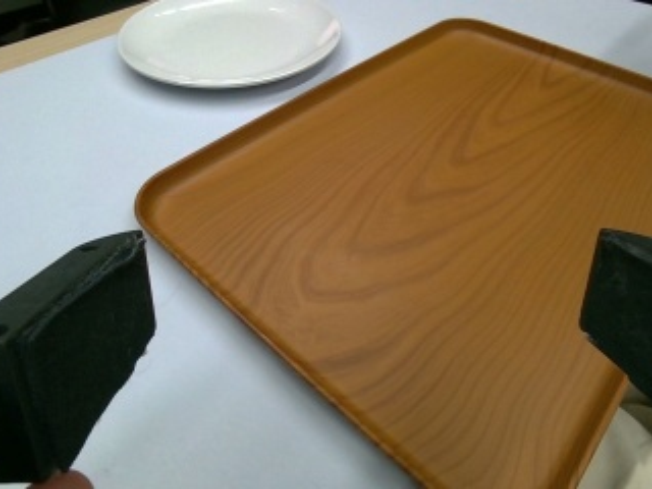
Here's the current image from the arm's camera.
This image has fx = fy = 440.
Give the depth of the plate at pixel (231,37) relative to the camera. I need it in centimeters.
~43 centimeters.
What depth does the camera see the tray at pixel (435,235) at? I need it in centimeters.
~26 centimeters.
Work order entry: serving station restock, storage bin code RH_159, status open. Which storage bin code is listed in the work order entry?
RH_159
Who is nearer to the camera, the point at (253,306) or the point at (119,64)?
The point at (253,306).
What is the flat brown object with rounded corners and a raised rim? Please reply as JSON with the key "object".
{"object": "tray"}
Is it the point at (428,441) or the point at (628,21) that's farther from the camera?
The point at (628,21).
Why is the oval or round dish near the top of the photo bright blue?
It isn't blue; the dish is white.
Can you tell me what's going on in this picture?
A brown wood-grain tray and a white plate rest on a pale surface, with two dark gripper fingers reaching in from the sides.
